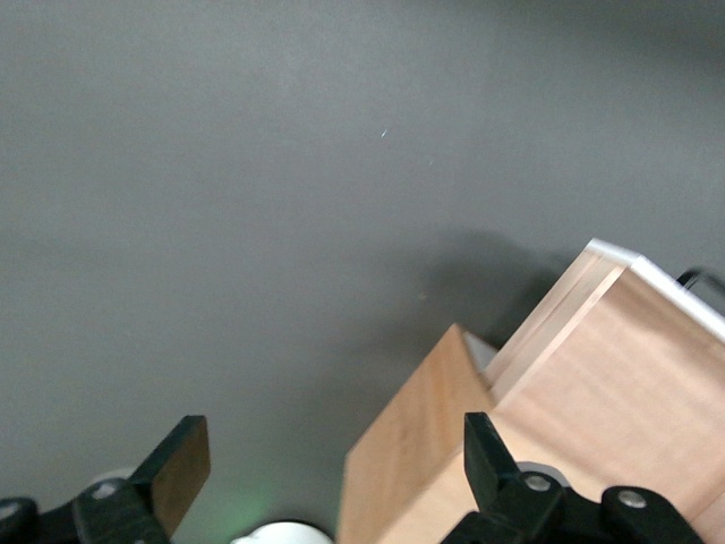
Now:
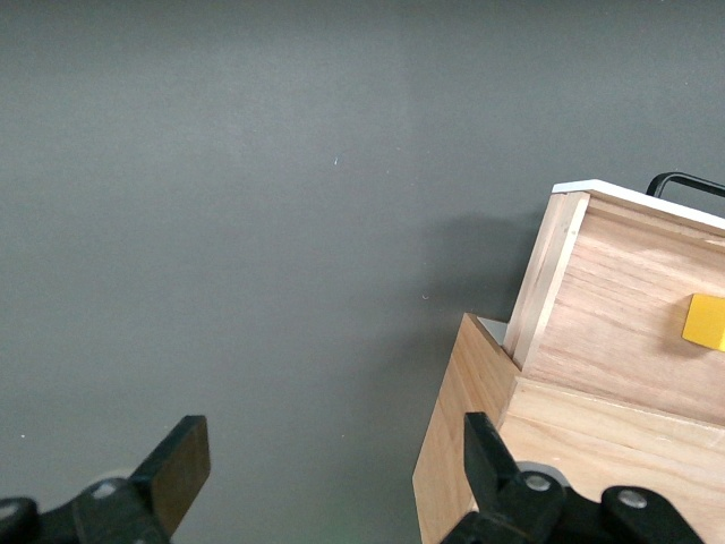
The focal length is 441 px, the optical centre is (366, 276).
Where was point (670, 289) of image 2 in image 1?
[656, 373]
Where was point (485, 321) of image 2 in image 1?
[472, 339]
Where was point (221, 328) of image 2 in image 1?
[212, 257]
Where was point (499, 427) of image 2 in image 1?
[457, 453]
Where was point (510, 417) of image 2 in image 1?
hidden
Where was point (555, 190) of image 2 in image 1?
[590, 248]
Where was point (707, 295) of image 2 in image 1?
[686, 391]
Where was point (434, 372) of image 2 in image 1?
[404, 367]
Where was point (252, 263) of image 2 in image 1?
[264, 205]
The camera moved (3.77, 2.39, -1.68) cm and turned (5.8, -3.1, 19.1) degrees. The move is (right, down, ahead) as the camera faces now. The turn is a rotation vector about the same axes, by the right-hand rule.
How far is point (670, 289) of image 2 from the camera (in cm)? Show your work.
Match in image 1: (656, 373)
Lens distortion: small
Without the rotation = (656, 373) rotated by (-5.8, 3.1, -19.1) degrees = (721, 314)
Disparity in x = 721 - 670 = 51 px
Pixels from centre = 721 - 366 = 355 px
Depth = (focal length * move right - pixels from centre * move ahead) / disparity = (441 * 3.77 - 355 * (-1.68)) / 51 = (1662.57 - (-596.4)) / 51 = 2258.97 / 51 = 44.3 cm
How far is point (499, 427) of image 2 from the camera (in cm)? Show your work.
Match in image 1: (457, 453)
Lens distortion: small
Without the rotation = (457, 453) rotated by (-5.8, 3.1, -19.1) degrees = (550, 463)
Disparity in x = 550 - 499 = 51 px
Pixels from centre = 550 - 366 = 184 px
Depth = (focal length * move right - pixels from centre * move ahead) / disparity = (441 * 3.77 - 184 * (-1.68)) / 51 = (1662.57 - (-309.12)) / 51 = 1971.69 / 51 = 38.7 cm
